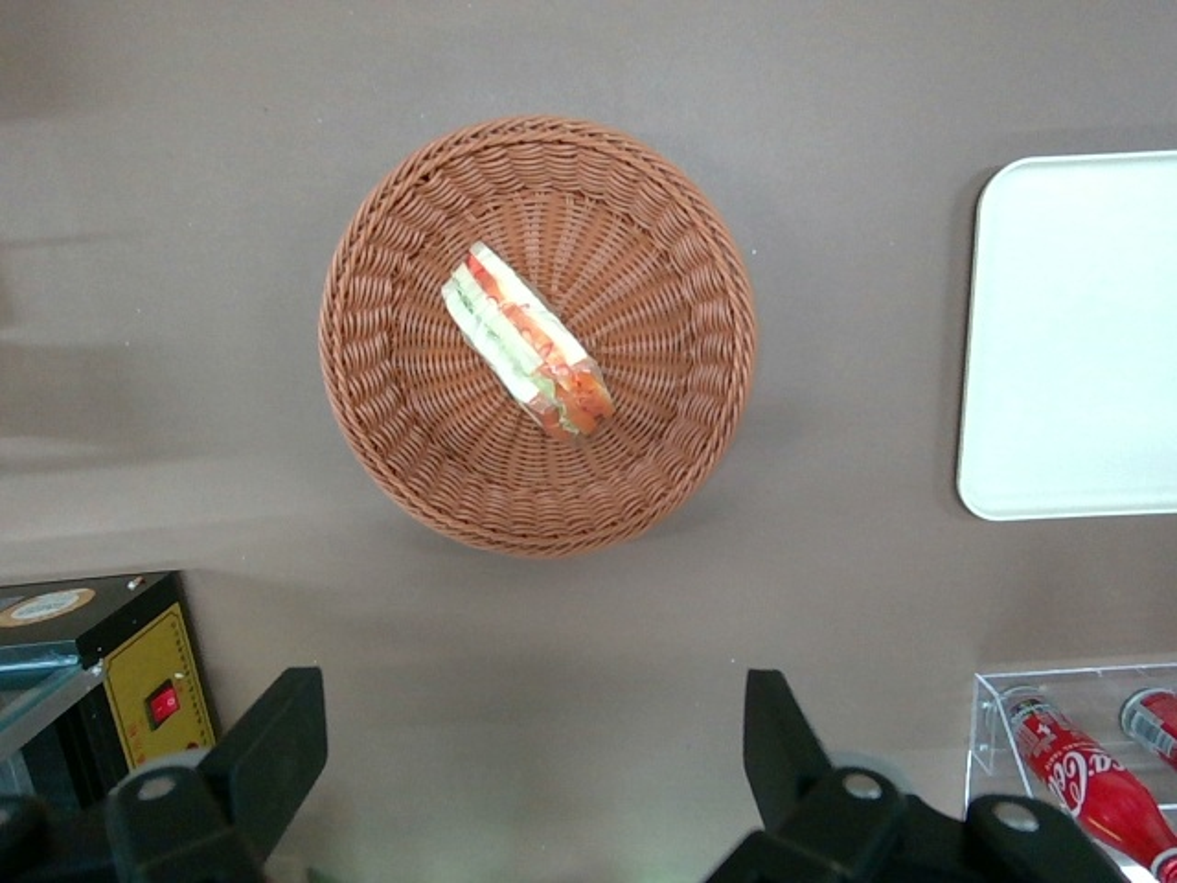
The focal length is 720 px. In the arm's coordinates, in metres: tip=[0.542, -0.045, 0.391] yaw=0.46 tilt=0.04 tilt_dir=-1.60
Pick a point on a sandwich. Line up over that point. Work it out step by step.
Sandwich: at (526, 341)
Where the gripper would land: (584, 417)
Offset right in the picture ~ -0.030 m
Offset up in the picture ~ 0.063 m
Picture right, in the arm's axes = (cos(yaw), sin(yaw)) = (cos(0.46), sin(0.46)) = (0.896, 0.444)
Picture up, in the arm's axes = (-sin(yaw), cos(yaw)) = (-0.444, 0.896)
Move = offset right * picture right + offset up * picture up = -0.030 * (0.896, 0.444) + 0.063 * (-0.444, 0.896) = (-0.055, 0.043) m
Goal = tip + move = (0.542, -0.045) + (-0.055, 0.043) = (0.487, -0.002) m
Length of the move = sqrt((-0.055)**2 + 0.043**2) = 0.070 m
Lined up before moving (within 0.02 m)? 0.070 >= 0.02, so no
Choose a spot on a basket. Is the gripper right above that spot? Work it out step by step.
Basket: at (396, 460)
Where the gripper would land: (584, 417)
Offset right in the picture ~ -0.133 m
Offset up in the picture ~ -0.022 m
Picture right, in the arm's axes = (cos(yaw), sin(yaw)) = (cos(0.46), sin(0.46)) = (0.896, 0.444)
Picture up, in the arm's axes = (-sin(yaw), cos(yaw)) = (-0.444, 0.896)
Move = offset right * picture right + offset up * picture up = -0.133 * (0.896, 0.444) + (-0.022) * (-0.444, 0.896) = (-0.109, -0.079) m
Goal = tip + move = (0.542, -0.045) + (-0.109, -0.079) = (0.433, -0.124) m
Length of the move = sqrt((-0.109)**2 + (-0.079)**2) = 0.135 m
Lined up (within 0.02 m)? 0.135 >= 0.02, so no
